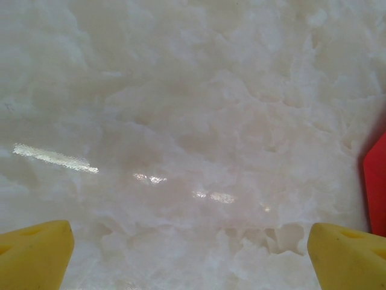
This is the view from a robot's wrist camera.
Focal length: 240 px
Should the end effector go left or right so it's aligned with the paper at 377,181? right
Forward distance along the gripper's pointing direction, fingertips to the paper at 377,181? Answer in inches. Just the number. 4.3
